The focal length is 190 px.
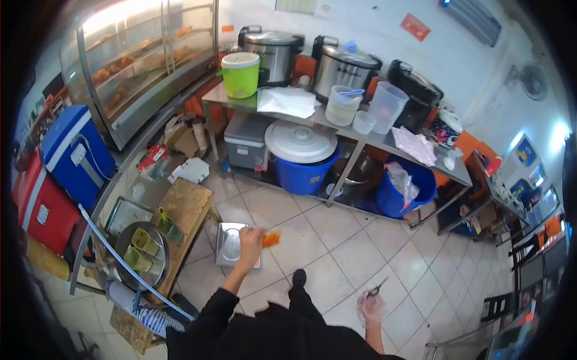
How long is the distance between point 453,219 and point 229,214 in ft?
7.424

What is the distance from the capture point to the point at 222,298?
36.7cm

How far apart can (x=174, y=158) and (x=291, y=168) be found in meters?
1.105

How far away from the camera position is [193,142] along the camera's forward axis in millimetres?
1495

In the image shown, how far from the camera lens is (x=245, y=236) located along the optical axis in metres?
0.458

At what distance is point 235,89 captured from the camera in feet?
2.974

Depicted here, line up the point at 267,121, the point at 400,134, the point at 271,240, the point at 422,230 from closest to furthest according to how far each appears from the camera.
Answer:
the point at 271,240 < the point at 400,134 < the point at 267,121 < the point at 422,230

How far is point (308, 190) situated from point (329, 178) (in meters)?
0.203

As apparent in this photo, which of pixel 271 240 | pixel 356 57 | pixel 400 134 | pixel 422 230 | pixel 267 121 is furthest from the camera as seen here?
pixel 422 230

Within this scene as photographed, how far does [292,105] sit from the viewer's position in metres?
0.948

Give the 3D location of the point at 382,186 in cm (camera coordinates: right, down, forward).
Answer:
(75.9, 5.2, 148.3)

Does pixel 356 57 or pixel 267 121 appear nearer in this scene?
pixel 356 57

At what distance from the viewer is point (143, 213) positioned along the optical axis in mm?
1061

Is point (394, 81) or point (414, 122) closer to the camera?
point (394, 81)

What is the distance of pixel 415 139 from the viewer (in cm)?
102.6

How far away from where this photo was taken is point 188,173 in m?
1.369

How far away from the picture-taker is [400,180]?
1.131 meters

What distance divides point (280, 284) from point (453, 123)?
1.738 m

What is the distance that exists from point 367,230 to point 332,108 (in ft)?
3.420

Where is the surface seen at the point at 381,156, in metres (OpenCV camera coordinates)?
(0.742, -0.211, 1.468)

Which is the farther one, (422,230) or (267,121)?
(422,230)

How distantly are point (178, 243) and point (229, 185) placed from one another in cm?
79.8

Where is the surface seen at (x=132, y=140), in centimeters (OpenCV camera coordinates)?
(-85.9, -21.5, 67.7)
